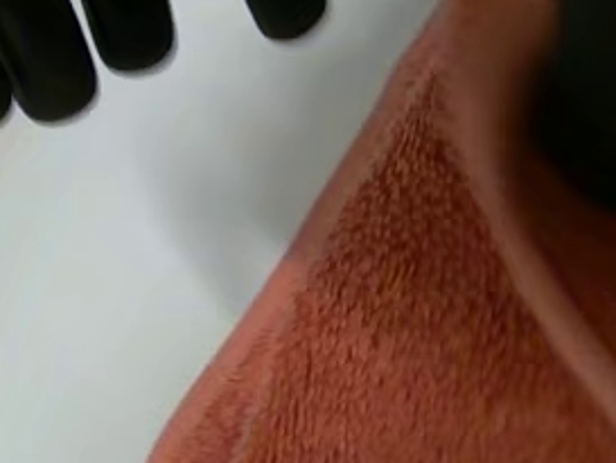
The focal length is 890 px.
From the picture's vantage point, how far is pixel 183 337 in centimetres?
22.3

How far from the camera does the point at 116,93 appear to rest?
316 mm

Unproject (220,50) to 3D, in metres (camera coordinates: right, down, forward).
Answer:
(-0.027, -0.055, 0.267)

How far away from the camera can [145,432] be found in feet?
0.722

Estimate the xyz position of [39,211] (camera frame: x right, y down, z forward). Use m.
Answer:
(-0.102, -0.008, 0.328)

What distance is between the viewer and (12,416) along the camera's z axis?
0.280 meters

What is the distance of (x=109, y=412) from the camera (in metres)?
0.235

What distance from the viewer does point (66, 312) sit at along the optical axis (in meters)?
0.278

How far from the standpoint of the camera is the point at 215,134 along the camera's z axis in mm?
250

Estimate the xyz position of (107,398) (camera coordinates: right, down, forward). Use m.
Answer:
(-0.055, 0.045, 0.240)

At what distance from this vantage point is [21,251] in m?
0.326

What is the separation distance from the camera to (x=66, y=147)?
33.2cm
